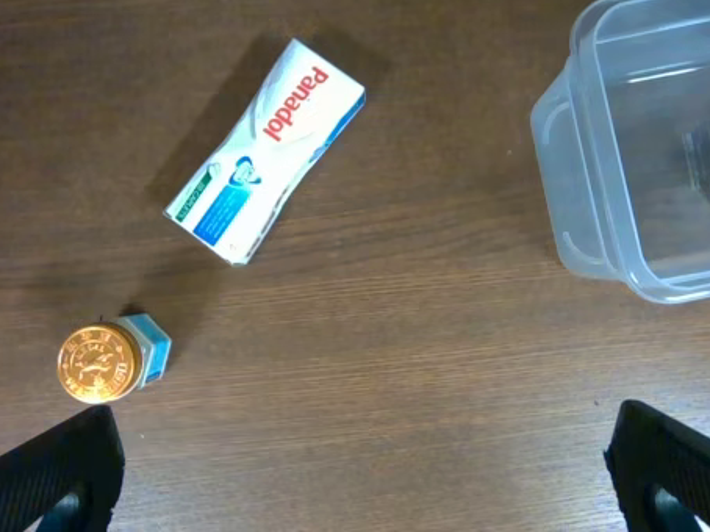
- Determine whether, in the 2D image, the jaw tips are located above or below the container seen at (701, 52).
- Below.
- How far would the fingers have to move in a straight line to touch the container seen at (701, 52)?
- 31.2 centimetres.
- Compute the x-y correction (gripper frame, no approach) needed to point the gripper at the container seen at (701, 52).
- Right by 19.1 centimetres, up by 4.8 centimetres.
